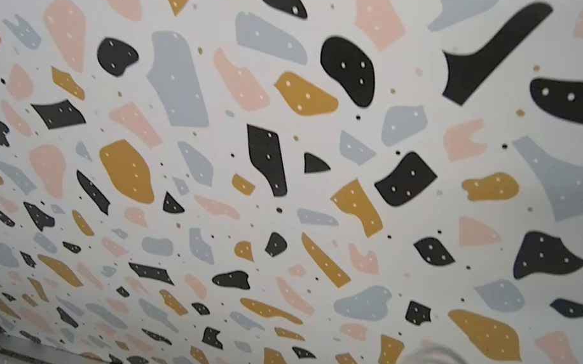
Query: Compute the depth of point 69,222 in camera coordinates.
[A] 27.1cm
[B] 48.8cm
[C] 88.0cm
Result: [B] 48.8cm
Query: Give the depth of point 18,300 relative to the camera.
[A] 31.9cm
[B] 69.5cm
Result: [B] 69.5cm
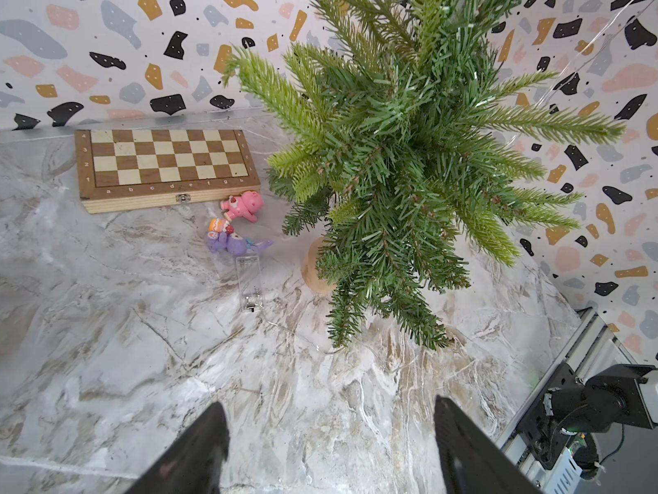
Query: Compute the depth of point 611,287 in camera coordinates.
[A] 61.9cm
[B] 285.1cm
[C] 28.8cm
[D] 132.9cm
Result: [A] 61.9cm
Query: Give the depth of point 311,125 relative to the camera.
[A] 20.4cm
[B] 29.3cm
Result: [A] 20.4cm
